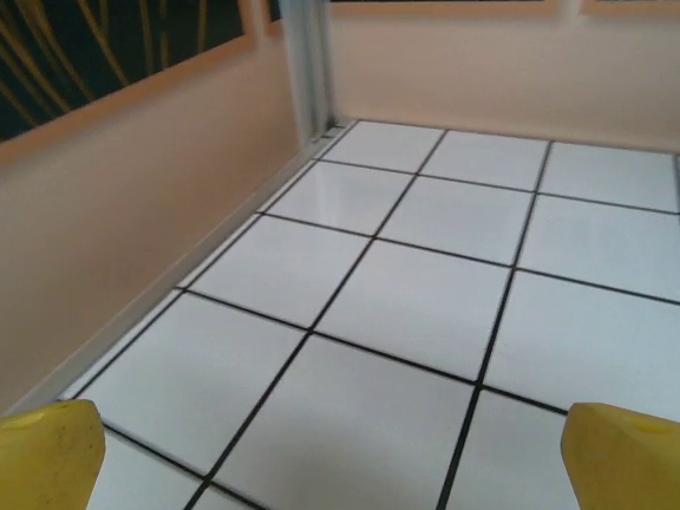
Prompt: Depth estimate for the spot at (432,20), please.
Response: It's roughly 47.0cm from the lens.

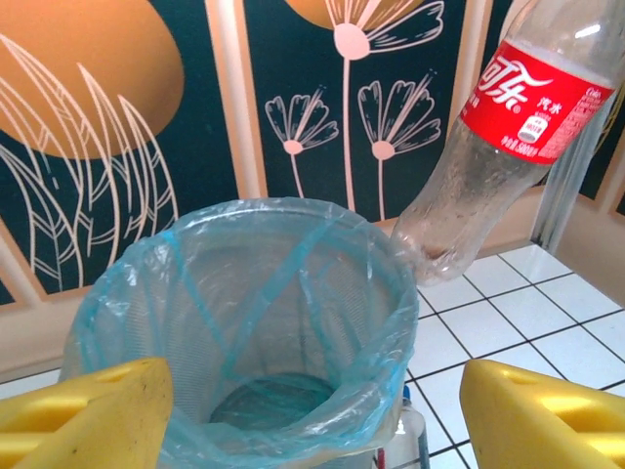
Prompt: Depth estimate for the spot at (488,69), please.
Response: It's roughly 21.2cm from the lens.

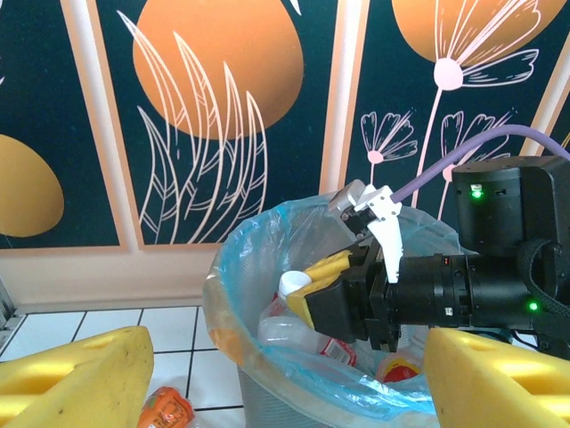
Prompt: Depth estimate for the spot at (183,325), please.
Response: It's roughly 61.9cm from the lens.

